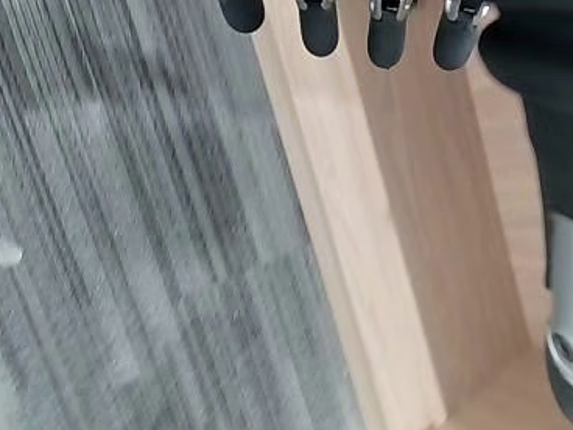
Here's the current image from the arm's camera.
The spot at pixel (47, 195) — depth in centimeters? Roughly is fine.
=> Approximately 56 centimetres
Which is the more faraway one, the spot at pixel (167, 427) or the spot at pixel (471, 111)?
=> The spot at pixel (471, 111)
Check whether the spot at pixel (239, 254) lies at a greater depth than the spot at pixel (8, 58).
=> Yes
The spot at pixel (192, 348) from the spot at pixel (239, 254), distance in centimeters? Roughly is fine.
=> Approximately 13 centimetres
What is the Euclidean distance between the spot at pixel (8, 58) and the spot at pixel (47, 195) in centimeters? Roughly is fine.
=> Approximately 15 centimetres
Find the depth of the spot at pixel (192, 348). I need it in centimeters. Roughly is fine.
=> Approximately 64 centimetres
